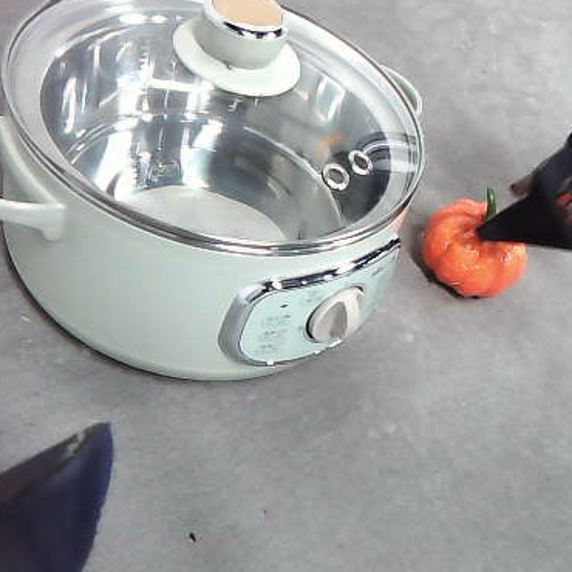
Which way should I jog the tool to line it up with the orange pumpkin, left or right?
right

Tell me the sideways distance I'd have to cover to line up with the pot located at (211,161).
0.104 m left

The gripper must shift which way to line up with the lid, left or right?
left

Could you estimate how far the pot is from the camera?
about 0.521 m

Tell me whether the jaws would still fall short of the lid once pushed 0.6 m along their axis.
nope

